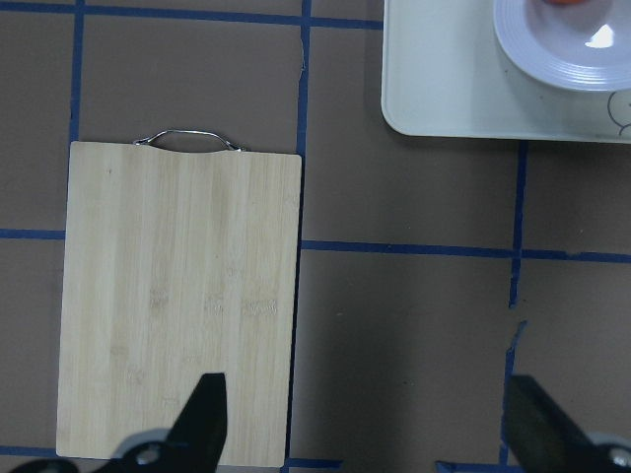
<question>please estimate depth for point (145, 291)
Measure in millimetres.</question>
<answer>486 mm</answer>
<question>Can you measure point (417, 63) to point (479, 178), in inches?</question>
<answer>5.6 in</answer>
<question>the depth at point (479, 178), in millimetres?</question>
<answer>498 mm</answer>
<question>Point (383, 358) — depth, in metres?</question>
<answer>0.501 m</answer>
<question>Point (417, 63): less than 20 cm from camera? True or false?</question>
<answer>false</answer>
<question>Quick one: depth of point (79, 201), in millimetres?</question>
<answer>484 mm</answer>
